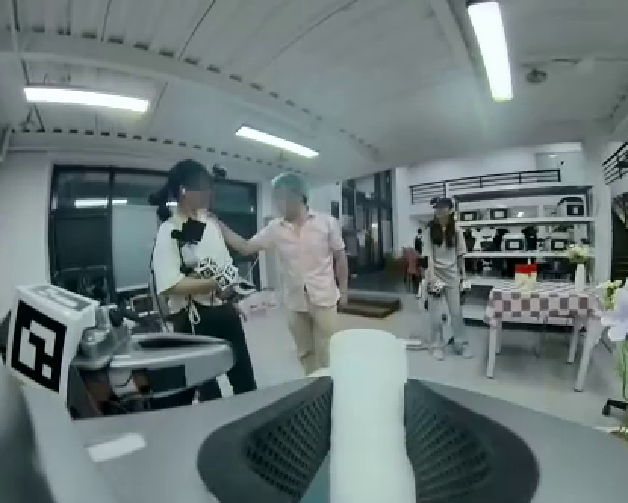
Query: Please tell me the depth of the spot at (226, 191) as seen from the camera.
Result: 4.73 m
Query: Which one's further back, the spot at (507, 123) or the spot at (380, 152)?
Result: the spot at (380, 152)
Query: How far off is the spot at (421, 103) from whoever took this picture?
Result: 2.41 m
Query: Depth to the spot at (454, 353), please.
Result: 1.93 m
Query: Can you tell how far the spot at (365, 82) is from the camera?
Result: 2.19 m
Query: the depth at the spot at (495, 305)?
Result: 1.33 m
